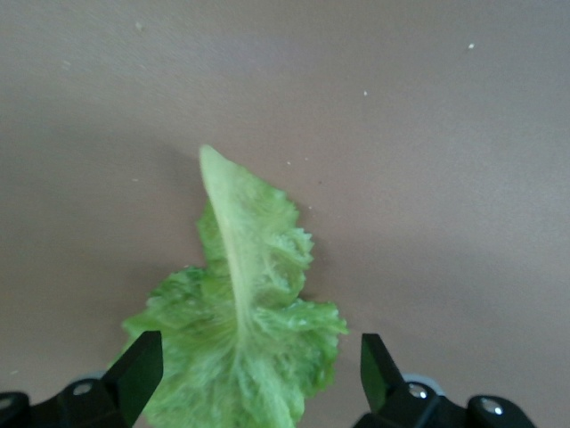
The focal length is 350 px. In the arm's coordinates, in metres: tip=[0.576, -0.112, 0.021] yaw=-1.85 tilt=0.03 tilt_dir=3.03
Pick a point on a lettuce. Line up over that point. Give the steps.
Lettuce: pixel (250, 348)
Going straight down, the gripper lands at: (265, 335)
Error right in the picture ≈ -0.008 m
Error up in the picture ≈ -0.006 m
Picture right, in the arm's axes = (cos(yaw), sin(yaw)) = (cos(-1.85), sin(-1.85)) = (-0.276, -0.961)
Picture up, in the arm's axes = (-sin(yaw), cos(yaw)) = (0.961, -0.276)
Move = error right · picture right + error up · picture up = -0.008 · (-0.276, -0.961) + (-0.006) · (0.961, -0.276) = (-0.004, 0.009) m
New position = tip + move = (0.576, -0.112) + (-0.004, 0.009) = (0.572, -0.103) m
Distance to move = √((-0.004)² + 0.009²) = 0.010 m
Already lined up (within 0.02 m)? 0.010 < 0.02, so yes
